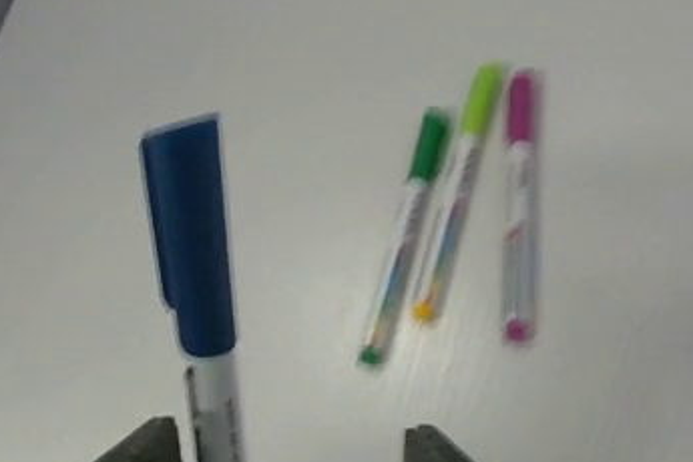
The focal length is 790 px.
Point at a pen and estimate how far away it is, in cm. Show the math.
Pixel: (426, 157)
Opposite edges: (371, 363), (440, 111)
Size in the image = sqrt((440 - 371)^2 + (363 - 111)^2) = 261 px
Physical size ≈ 13.9 cm
Depth = focal length * physical size / size in the image = 790 * 13.9 / 261 = 42.1 cm
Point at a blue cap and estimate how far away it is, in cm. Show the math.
Pixel: (181, 165)
Opposite edges: (178, 126), (197, 356)
Size in the image = sqrt((197 - 178)^2 + (356 - 126)^2) = 231 px
Physical size ≈ 4.0 cm
Depth = focal length * physical size / size in the image = 790 * 4.0 / 231 = 13.7 cm
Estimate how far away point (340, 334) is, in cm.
41.4
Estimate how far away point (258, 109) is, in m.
0.497
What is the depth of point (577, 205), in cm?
37.1
